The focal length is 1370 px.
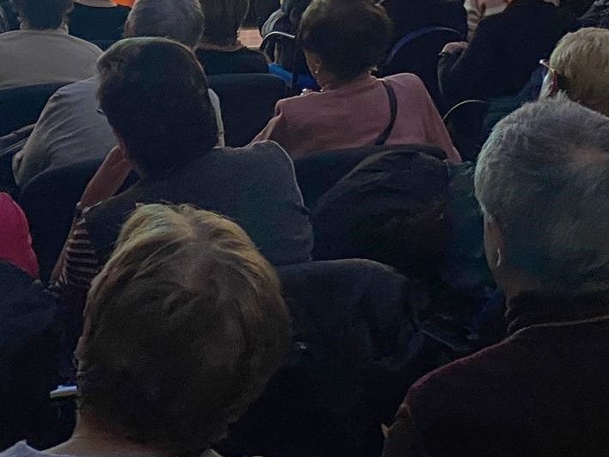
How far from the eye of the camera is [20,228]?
2.30 meters

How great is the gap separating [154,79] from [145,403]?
123 centimetres

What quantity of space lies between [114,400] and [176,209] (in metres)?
0.35

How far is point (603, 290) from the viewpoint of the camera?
1794mm

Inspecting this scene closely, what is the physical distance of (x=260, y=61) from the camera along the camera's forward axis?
446 centimetres

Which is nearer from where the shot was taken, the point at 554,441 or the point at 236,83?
the point at 554,441

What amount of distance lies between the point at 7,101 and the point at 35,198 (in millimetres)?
983

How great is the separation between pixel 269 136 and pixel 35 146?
1.96ft

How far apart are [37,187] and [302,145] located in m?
0.79

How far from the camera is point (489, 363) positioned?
1667mm

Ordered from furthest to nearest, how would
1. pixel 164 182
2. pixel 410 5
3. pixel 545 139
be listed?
pixel 410 5 → pixel 164 182 → pixel 545 139

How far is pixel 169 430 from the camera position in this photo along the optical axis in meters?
1.40

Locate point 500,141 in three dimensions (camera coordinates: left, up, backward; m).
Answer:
(-0.29, 0.13, -2.00)

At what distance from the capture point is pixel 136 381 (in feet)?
4.55

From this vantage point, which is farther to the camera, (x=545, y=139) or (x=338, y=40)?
(x=338, y=40)

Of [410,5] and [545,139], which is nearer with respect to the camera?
[545,139]

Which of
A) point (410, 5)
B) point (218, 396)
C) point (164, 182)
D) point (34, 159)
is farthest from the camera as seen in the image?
point (410, 5)

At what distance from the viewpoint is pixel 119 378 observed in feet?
4.57

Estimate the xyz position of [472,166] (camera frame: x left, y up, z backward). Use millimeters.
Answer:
(-359, 133, -2930)

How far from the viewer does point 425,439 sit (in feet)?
5.36

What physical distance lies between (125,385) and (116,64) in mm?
1309

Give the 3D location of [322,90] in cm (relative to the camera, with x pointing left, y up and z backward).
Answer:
(-5, 36, -362)

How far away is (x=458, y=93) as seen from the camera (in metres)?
4.94
